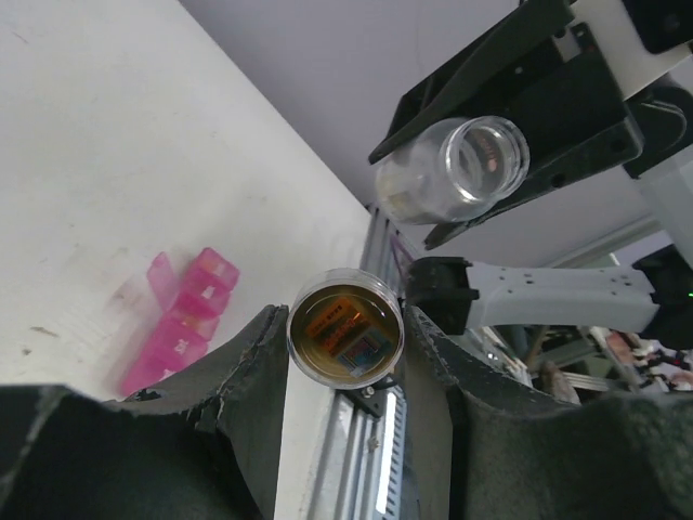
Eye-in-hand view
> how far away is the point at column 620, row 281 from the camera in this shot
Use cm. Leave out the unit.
45.8
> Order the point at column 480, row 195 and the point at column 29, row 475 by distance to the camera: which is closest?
point at column 29, row 475
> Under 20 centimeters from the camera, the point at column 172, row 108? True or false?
false
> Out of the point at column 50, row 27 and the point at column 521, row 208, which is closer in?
point at column 50, row 27
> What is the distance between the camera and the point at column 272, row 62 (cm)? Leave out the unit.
64.9
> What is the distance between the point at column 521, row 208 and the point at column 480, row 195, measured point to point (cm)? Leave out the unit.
60.0
